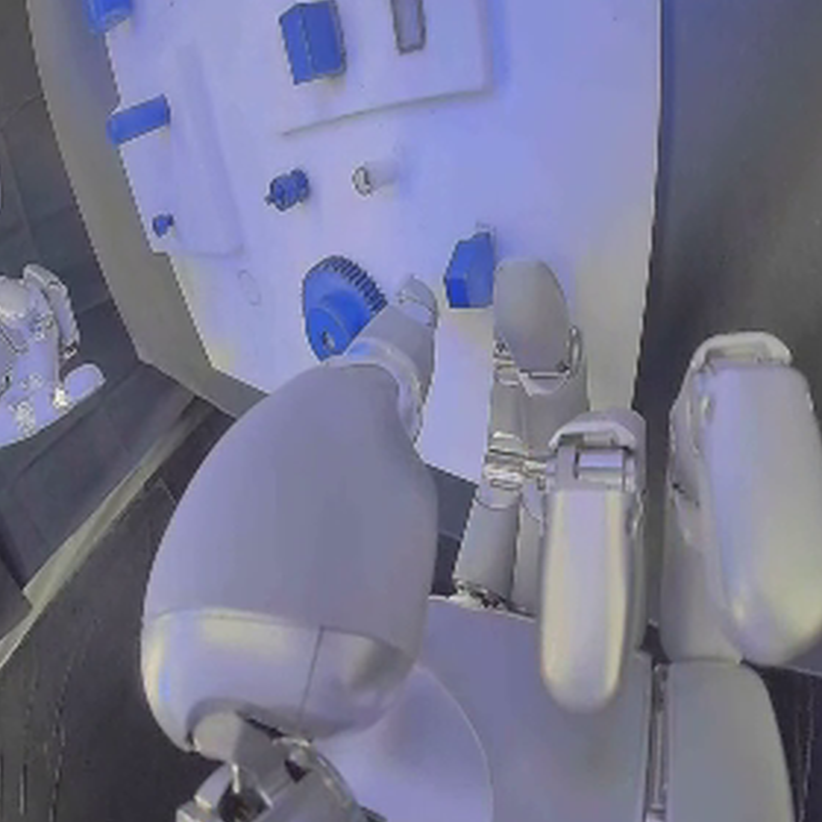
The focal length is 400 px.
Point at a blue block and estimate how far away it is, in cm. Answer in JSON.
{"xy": [309, 27], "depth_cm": 11.3}
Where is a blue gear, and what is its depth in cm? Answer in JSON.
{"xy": [339, 297], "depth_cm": 19.1}
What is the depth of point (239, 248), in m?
0.235
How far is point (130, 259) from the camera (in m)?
0.398
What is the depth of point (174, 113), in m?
0.190
